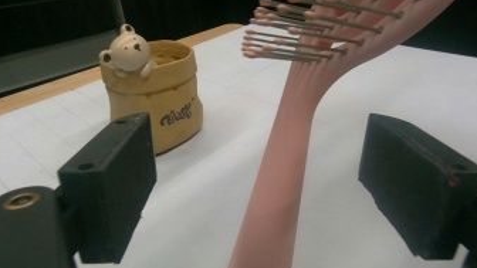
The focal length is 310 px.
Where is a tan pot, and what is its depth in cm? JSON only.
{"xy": [162, 95], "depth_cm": 24.6}
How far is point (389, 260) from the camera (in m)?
0.19
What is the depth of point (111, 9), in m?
1.62
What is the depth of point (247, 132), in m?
0.30
